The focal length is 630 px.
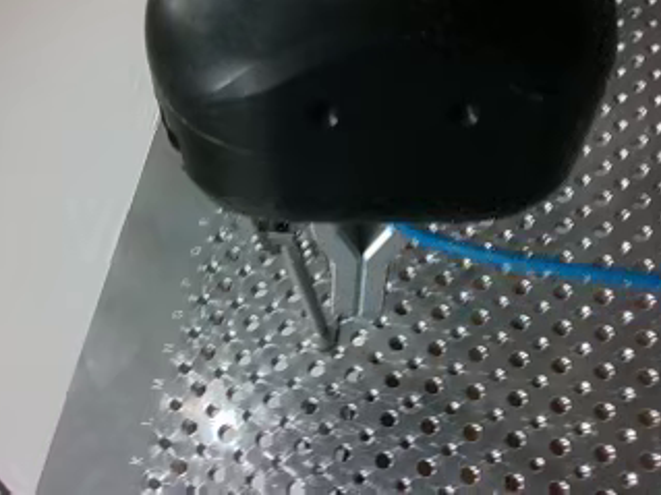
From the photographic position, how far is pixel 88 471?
1.036 ft

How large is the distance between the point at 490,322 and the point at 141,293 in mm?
193

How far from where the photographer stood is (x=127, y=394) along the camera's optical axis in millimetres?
331

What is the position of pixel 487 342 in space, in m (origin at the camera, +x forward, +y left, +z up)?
(0.324, -0.080, -0.049)

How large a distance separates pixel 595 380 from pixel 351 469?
0.415 feet

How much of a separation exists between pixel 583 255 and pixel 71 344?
283 millimetres

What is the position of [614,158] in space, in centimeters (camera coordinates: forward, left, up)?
(36.3, -16.0, 5.0)

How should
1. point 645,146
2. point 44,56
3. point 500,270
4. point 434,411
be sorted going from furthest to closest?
point 44,56 > point 645,146 > point 500,270 > point 434,411

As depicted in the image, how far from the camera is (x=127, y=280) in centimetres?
36.1

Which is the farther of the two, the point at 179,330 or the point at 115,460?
the point at 179,330

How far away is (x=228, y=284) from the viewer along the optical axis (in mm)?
357

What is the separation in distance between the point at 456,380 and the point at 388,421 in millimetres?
40

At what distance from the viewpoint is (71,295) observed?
0.362m

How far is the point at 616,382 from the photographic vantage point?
12.20 inches

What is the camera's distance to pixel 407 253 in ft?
1.151

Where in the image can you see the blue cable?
(525,266)

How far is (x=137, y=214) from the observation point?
1.249 feet

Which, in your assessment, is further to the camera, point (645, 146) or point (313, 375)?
point (645, 146)
